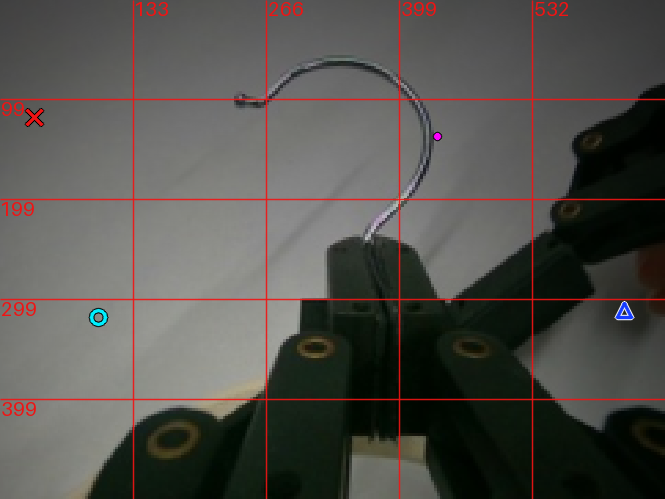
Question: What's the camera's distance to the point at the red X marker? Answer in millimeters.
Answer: 181 mm

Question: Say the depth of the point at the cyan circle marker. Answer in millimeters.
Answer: 142 mm

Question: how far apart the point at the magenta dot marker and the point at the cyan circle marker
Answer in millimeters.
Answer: 147 mm

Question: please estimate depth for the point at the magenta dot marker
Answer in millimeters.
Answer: 192 mm

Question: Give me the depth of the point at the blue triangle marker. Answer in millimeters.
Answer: 156 mm

